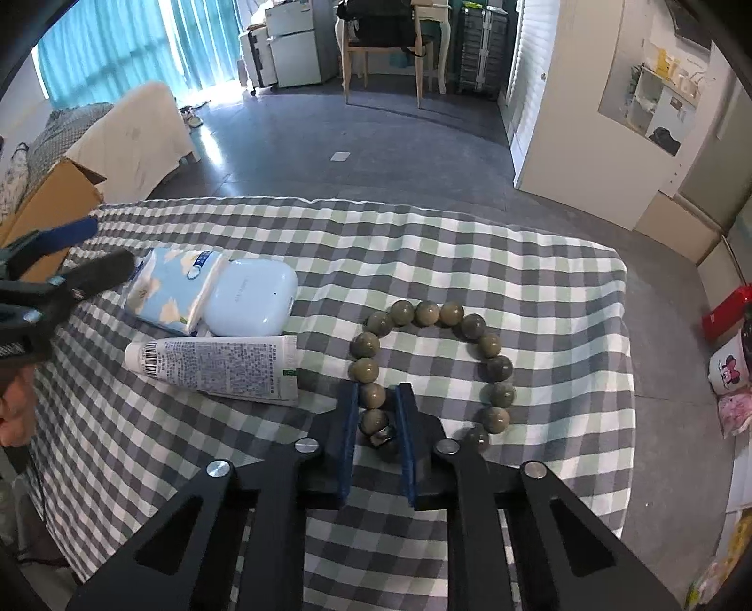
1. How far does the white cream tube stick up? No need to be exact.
2 cm
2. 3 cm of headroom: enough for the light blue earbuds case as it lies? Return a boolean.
True
